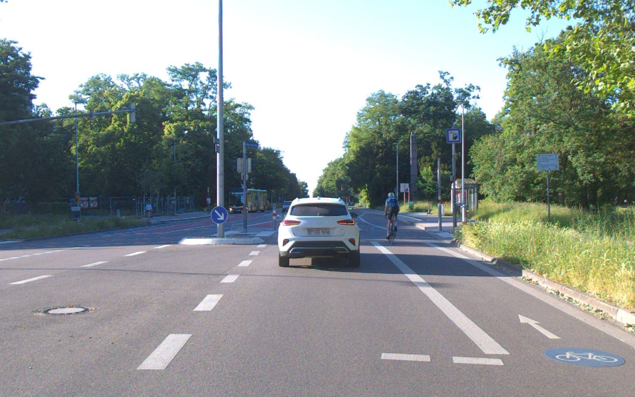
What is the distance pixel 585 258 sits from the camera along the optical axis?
38.3 feet

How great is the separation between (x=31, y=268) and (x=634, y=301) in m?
12.0

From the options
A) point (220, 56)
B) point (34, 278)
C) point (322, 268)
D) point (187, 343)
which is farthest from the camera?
point (220, 56)

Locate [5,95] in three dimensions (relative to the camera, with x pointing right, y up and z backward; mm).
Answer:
(-24766, 7802, -51950)

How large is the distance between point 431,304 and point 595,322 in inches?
87.9

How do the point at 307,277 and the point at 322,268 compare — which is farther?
the point at 322,268

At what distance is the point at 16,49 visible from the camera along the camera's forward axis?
178ft

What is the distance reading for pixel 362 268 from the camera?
1376 cm

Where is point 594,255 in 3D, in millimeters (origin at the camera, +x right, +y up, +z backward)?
(4695, -926, -11018)

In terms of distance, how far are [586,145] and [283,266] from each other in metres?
55.8

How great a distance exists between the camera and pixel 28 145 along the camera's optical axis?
159 ft

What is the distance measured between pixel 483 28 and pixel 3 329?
9327 millimetres

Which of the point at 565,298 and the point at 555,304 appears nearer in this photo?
the point at 555,304

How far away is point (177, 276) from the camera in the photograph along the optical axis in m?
12.6

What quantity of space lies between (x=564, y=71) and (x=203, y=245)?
51358mm

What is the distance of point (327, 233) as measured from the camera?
43.3ft

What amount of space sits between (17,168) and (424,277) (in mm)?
41987

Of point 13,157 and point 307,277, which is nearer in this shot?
point 307,277

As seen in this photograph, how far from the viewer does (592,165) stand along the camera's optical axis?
58.5 m

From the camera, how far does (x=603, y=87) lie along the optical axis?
10.2 meters

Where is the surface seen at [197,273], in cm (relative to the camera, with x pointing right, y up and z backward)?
(-239, -144, -1308)

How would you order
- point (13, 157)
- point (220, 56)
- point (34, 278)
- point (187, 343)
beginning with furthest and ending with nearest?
point (13, 157) > point (220, 56) > point (34, 278) > point (187, 343)

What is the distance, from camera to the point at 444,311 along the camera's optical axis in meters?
8.80
